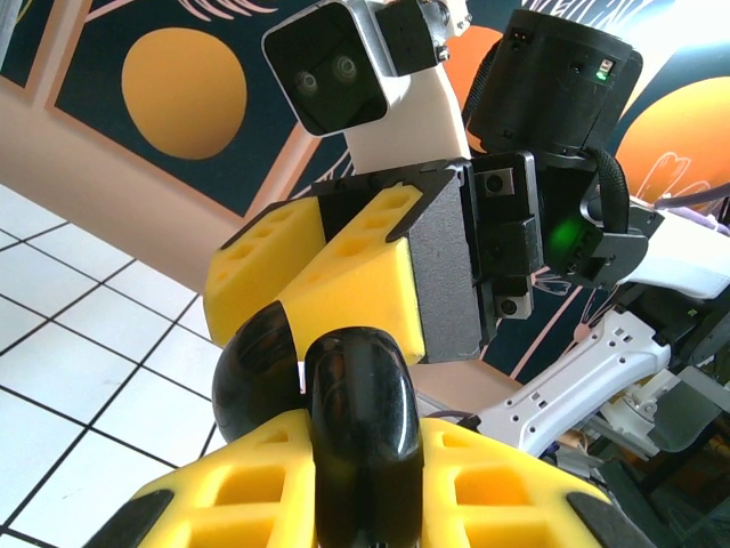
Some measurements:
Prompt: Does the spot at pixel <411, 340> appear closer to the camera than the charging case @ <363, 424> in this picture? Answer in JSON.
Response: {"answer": false}

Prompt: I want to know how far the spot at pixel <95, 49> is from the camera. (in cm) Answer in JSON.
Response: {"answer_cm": 61.9}

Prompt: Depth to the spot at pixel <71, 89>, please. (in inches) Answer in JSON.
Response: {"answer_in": 25.1}

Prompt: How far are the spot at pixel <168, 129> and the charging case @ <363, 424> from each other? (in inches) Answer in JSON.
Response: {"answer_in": 27.3}

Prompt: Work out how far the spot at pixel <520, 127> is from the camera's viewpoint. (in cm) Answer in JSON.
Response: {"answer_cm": 20.9}

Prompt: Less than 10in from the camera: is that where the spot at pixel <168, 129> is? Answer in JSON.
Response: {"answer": false}

